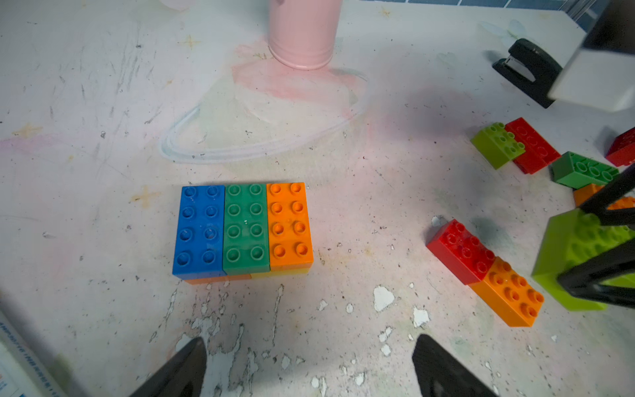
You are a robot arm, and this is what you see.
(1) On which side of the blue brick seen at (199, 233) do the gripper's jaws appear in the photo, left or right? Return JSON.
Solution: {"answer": "right"}
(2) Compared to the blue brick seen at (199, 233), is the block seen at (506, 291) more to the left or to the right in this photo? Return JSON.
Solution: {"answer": "right"}
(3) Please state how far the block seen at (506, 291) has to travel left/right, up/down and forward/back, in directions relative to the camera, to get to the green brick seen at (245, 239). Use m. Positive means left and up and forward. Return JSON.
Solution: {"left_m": 0.215, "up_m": 0.045, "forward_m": -0.028}
